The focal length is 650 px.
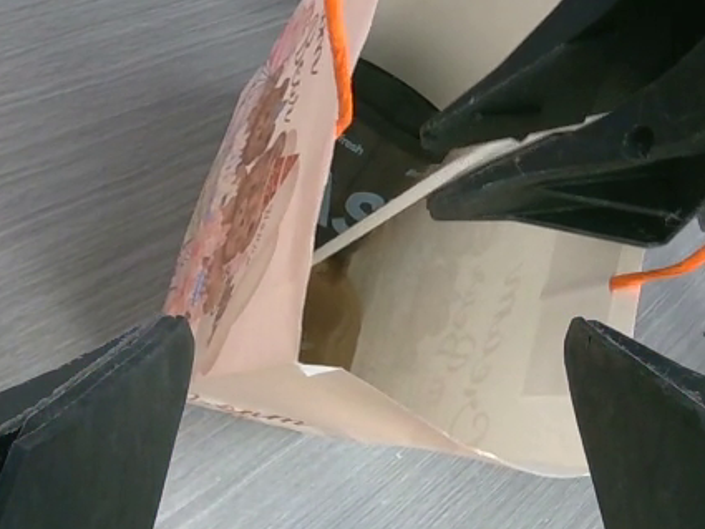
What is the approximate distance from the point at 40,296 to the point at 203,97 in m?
0.165

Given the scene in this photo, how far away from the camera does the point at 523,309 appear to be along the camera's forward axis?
0.899 ft

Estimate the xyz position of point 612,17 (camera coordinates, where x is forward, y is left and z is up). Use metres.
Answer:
(0.170, -0.071, 0.067)

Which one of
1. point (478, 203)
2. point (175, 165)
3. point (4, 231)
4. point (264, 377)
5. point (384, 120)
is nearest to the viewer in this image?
point (264, 377)

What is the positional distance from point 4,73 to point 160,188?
0.359 feet

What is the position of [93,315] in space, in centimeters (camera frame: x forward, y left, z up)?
(39.0, 15.1, -3.0)

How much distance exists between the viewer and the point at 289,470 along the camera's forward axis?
1.392 ft

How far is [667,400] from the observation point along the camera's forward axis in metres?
0.095

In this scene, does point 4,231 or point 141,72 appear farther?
point 141,72

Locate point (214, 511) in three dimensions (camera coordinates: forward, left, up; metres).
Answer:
(0.400, 0.082, -0.149)

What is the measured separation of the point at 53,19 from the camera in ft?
1.347

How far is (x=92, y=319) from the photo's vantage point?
389 millimetres

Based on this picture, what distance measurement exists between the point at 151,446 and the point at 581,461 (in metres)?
0.147

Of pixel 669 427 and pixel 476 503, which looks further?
pixel 476 503

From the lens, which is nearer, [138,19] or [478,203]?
[478,203]

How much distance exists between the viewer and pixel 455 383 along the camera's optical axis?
29.6cm

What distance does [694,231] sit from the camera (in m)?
0.658

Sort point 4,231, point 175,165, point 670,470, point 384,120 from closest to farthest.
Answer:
point 670,470, point 384,120, point 4,231, point 175,165

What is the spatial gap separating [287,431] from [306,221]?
28.3 cm

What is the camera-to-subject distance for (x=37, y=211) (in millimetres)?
387

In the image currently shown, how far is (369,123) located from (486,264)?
0.095 meters

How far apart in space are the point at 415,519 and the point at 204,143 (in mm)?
297

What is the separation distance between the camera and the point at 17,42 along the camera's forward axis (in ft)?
1.308
